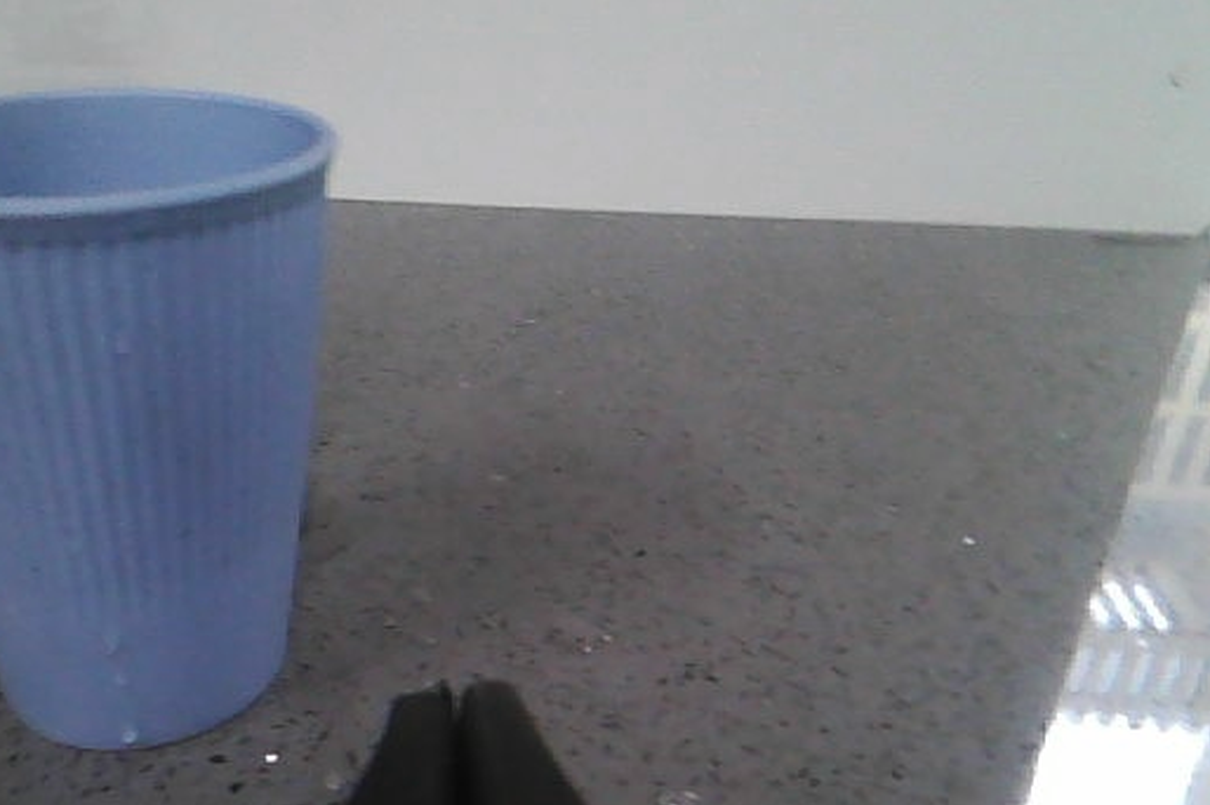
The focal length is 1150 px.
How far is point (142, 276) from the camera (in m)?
0.165
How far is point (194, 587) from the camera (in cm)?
20.1
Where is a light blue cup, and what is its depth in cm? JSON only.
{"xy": [85, 271], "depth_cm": 16.2}
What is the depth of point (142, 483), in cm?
18.4
